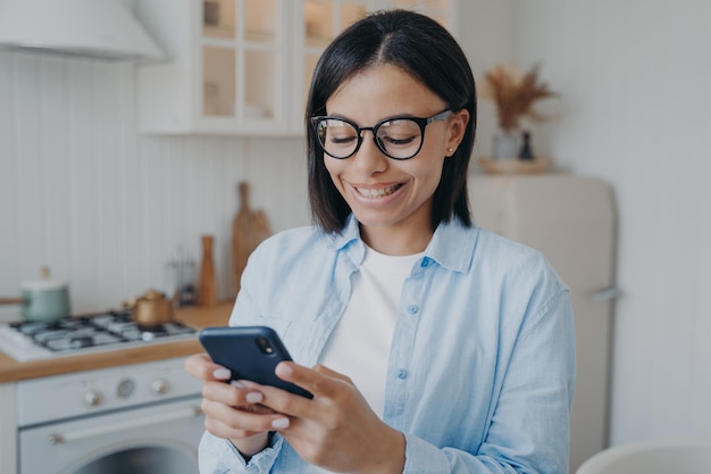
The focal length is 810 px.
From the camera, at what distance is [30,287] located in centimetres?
257

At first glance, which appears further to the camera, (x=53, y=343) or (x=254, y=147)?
(x=254, y=147)

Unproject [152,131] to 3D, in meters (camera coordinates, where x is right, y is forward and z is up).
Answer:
(-0.70, 2.80, 0.37)

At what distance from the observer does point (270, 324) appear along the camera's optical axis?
131 cm

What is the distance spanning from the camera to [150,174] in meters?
2.92

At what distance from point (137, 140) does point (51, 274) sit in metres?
0.55

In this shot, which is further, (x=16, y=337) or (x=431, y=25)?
(x=16, y=337)

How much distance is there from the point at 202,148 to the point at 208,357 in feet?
6.92

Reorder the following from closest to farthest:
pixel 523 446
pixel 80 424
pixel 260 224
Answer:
pixel 523 446, pixel 80 424, pixel 260 224

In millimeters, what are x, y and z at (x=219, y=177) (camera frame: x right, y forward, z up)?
(-519, 3088, 226)

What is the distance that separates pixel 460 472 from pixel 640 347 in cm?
229

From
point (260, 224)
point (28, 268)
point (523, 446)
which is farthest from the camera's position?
point (260, 224)

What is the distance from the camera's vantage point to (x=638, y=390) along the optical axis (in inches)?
125

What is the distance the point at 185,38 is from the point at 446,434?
1.81m

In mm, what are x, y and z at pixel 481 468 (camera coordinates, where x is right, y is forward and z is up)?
(172, 1105, -317)

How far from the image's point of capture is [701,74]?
2.90 meters

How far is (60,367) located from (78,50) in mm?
994

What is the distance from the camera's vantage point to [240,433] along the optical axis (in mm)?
1006

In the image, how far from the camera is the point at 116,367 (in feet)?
7.52

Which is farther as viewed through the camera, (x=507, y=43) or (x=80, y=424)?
(x=507, y=43)

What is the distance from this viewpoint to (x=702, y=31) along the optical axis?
2883 mm

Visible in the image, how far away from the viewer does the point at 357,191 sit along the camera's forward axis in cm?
122

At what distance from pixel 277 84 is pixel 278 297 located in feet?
5.25
